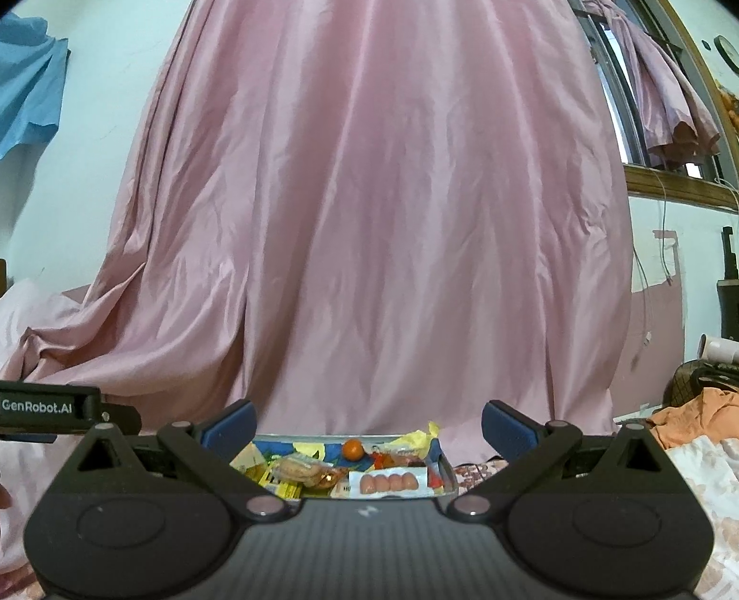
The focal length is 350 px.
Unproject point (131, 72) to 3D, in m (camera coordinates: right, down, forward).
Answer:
(-0.754, -0.738, 0.750)

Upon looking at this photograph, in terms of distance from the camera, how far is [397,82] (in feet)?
1.948

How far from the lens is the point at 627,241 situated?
1.763 feet

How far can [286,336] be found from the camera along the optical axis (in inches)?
25.00

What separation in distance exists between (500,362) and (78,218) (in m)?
1.161

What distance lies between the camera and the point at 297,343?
633 millimetres

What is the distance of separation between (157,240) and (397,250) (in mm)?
426

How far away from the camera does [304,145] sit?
569mm

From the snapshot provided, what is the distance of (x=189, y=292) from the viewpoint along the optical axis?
21.87 inches

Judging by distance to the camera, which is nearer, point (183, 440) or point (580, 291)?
point (183, 440)

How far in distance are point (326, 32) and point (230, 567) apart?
791 mm

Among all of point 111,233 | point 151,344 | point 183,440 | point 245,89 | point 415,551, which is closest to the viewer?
point 415,551

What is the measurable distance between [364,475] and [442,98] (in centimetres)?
61.4

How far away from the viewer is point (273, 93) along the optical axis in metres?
0.548

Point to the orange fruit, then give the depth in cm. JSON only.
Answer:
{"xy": [353, 449], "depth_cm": 50.2}

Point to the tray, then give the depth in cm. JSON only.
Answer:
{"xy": [450, 468], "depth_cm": 36.0}

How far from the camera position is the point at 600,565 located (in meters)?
0.031

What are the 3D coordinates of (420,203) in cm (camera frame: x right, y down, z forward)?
(8.4, -16.2, 57.1)

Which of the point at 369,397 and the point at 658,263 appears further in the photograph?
the point at 658,263
